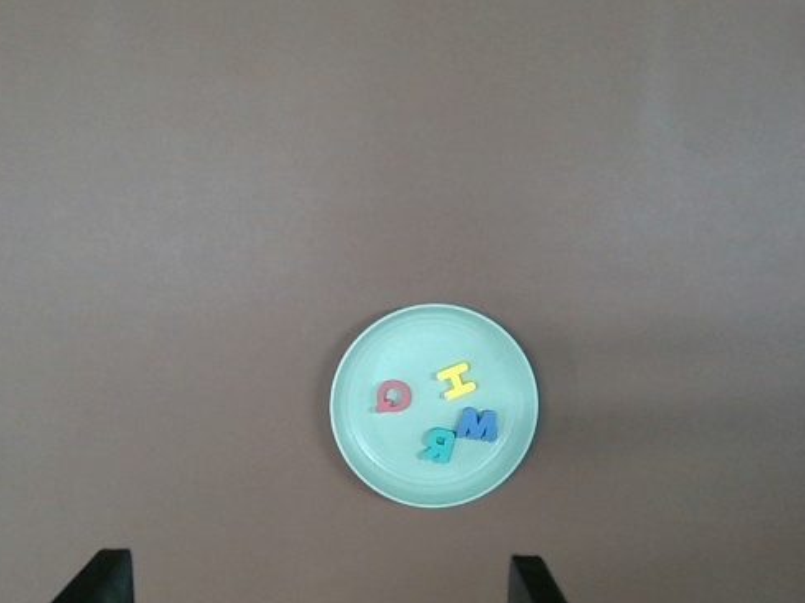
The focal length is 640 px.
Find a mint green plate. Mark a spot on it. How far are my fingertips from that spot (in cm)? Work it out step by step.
Where the fingertips would meet: at (322, 587), depth ≈ 16.4 cm
Mint green plate: at (428, 338), depth ≈ 62.9 cm
Forward = object depth - fingertip depth = 62.9 - 16.4 = 46.5 cm
Right of the fingertips ≈ 7.5 cm
Down from the fingertips ≈ -7.0 cm
Distance = √(forward² + right² + down²) = √(46.5² + 7.5² + (-7.0)²) = 47.6 cm
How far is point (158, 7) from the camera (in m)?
0.602
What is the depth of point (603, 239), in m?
0.624
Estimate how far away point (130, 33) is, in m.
0.605
